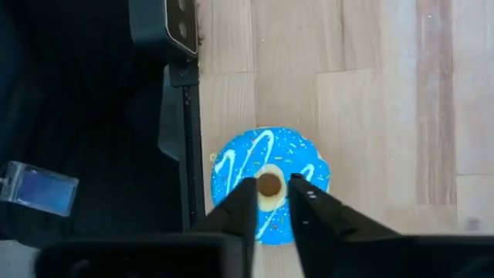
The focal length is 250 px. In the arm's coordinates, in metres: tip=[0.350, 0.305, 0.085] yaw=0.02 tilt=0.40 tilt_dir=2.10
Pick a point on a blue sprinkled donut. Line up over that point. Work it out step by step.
Blue sprinkled donut: at (269, 185)
Going straight down, the gripper lands at: (281, 168)
Gap right in the image ≈ -0.008 m
Gap up in the image ≈ -0.012 m
Image right, in the arm's axes = (cos(yaw), sin(yaw)) = (cos(0.02), sin(0.02)) = (1.000, 0.020)
Image up, in the arm's axes = (-sin(yaw), cos(yaw)) = (-0.020, 1.000)
Move = gap right × image right + gap up × image up = -0.008 × (1.000, 0.020) + (-0.012) × (-0.020, 1.000) = (-0.008, -0.012) m
Goal = tip + move = (0.350, 0.305) + (-0.008, -0.012) = (0.342, 0.293) m
Length of the move = √((-0.008)² + (-0.012)²) = 0.014 m
Lined up before the move (within 0.02 m)? 0.014 < 0.02, so yes
